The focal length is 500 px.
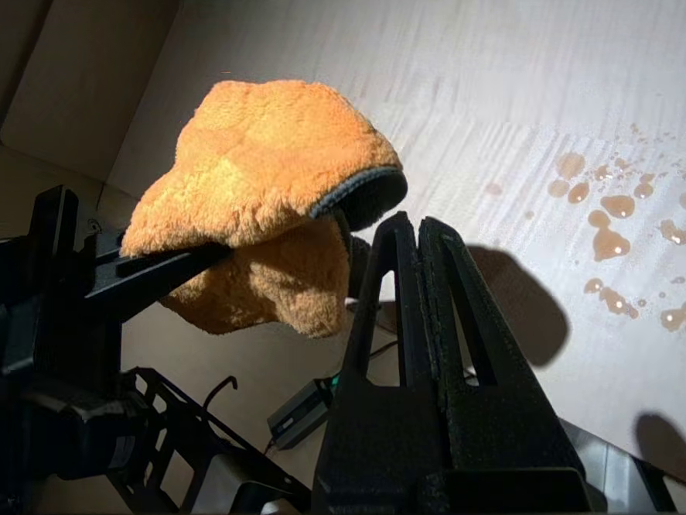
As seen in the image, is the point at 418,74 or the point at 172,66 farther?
the point at 172,66

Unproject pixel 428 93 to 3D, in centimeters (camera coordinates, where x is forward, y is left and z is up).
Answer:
(47.6, -8.2, 15.9)

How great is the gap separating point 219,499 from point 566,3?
1.916ft

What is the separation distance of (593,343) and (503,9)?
0.309 metres

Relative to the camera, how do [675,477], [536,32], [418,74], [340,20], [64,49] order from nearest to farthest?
1. [675,477]
2. [536,32]
3. [418,74]
4. [340,20]
5. [64,49]

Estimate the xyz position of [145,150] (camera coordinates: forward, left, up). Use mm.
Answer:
(763, 292, 159)

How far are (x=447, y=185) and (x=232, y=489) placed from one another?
38.1 cm

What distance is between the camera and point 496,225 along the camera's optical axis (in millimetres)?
401

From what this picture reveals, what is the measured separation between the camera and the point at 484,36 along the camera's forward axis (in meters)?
0.452

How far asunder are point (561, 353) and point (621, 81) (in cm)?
21.2

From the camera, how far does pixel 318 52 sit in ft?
1.927

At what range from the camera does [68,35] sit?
704 millimetres

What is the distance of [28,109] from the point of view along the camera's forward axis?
2.298ft

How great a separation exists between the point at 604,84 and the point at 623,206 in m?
0.102

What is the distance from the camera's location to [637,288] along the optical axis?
326 mm

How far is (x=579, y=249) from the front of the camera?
1.167 ft

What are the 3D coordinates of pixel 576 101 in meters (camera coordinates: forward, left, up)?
(0.383, -0.186, 0.125)

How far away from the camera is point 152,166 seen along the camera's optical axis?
29.16 inches

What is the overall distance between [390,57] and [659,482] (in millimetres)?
440

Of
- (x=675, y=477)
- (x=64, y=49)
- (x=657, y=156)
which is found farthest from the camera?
(x=64, y=49)

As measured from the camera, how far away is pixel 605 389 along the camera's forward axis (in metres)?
0.325

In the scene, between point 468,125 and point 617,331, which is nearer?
point 617,331

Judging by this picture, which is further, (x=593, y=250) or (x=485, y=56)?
(x=485, y=56)
